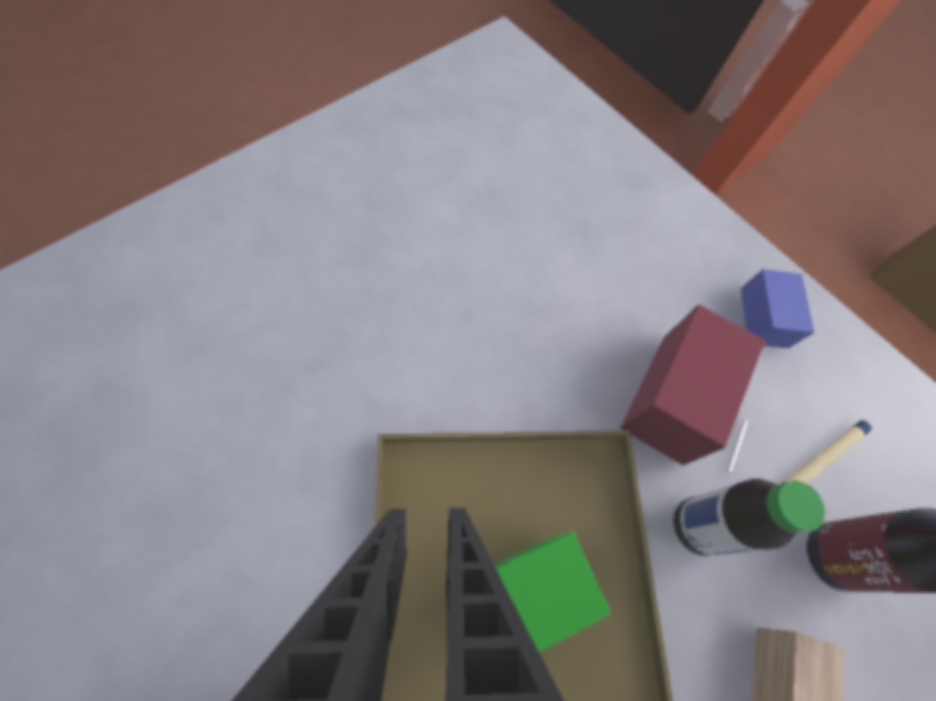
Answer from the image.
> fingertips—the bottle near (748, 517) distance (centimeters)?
29.4 centimetres
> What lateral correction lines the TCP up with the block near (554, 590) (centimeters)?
right by 6.9 centimetres
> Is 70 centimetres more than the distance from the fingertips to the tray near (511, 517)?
yes
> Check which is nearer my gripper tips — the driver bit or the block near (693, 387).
the block
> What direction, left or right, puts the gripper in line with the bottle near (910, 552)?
right
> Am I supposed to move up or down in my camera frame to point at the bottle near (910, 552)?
down
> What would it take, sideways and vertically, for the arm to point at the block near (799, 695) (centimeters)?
right by 23.8 centimetres and down by 21.3 centimetres
